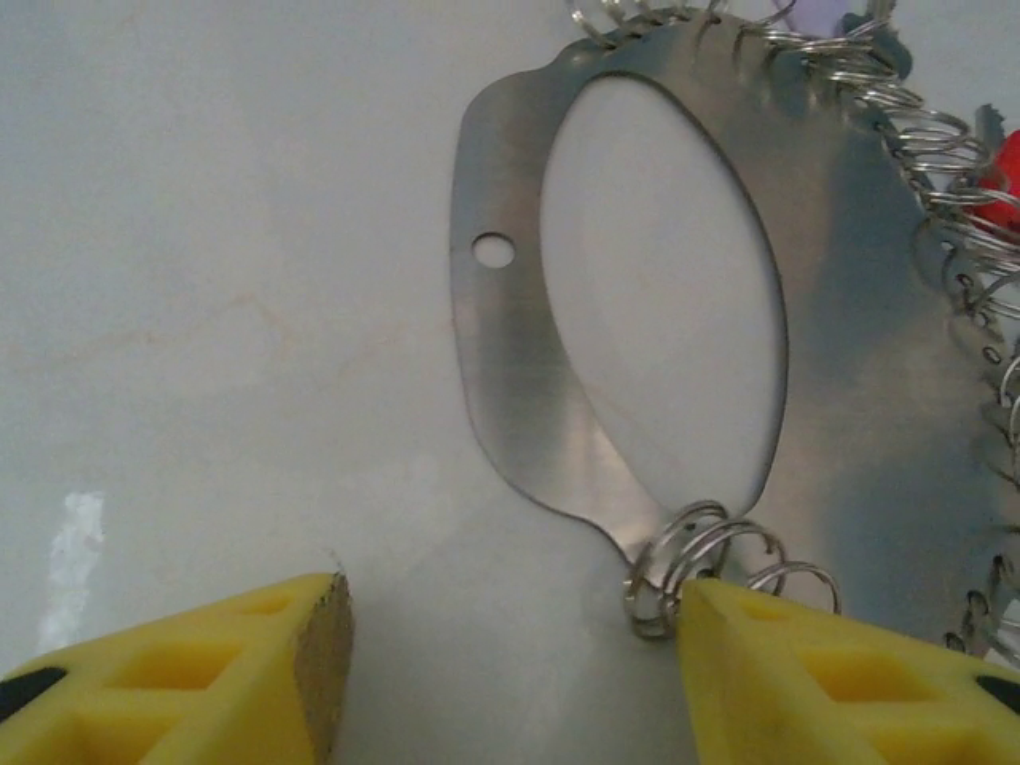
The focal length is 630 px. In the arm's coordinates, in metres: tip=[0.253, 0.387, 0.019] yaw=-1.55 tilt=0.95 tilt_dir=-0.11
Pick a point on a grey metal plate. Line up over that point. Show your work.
Grey metal plate: pixel (880, 494)
Going straight down, the gripper lands at: (506, 613)
Offset right in the picture ≈ 0.073 m
Offset up in the picture ≈ 0.022 m
Picture right, in the arm's axes = (cos(yaw), sin(yaw)) = (cos(-1.55), sin(-1.55)) = (0.021, -1.000)
Picture up, in the arm's axes = (-sin(yaw), cos(yaw)) = (1.000, 0.021)
Move = offset right × picture right + offset up × picture up = 0.073 × (0.021, -1.000) + 0.022 × (1.000, 0.021) = (0.024, -0.073) m
Target = tip + move = (0.253, 0.387) + (0.024, -0.073) = (0.277, 0.314) m
Length of the move = √(0.024² + (-0.073)²) = 0.077 m
Lined up before the move (within 0.02 m)? 0.077 ≥ 0.02, so no
